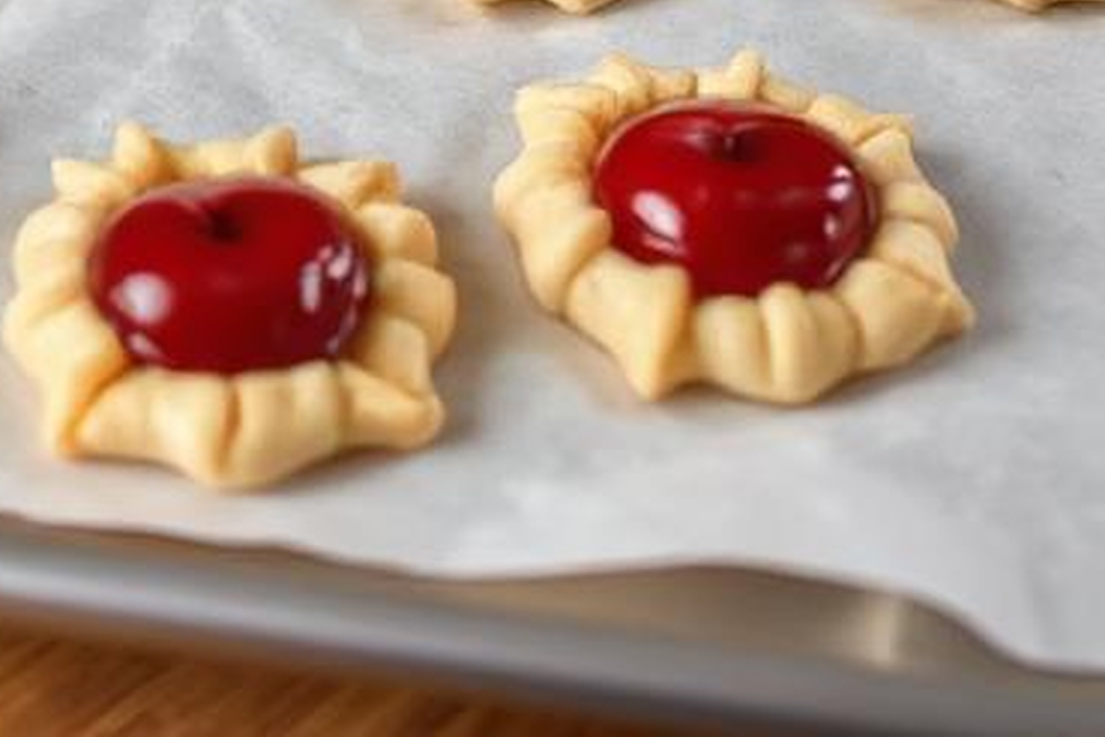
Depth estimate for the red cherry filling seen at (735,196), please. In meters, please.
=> approx. 0.54 m
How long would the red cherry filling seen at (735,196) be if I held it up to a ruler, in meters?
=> approx. 0.03 m
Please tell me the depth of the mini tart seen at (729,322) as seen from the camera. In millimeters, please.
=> approx. 531 mm
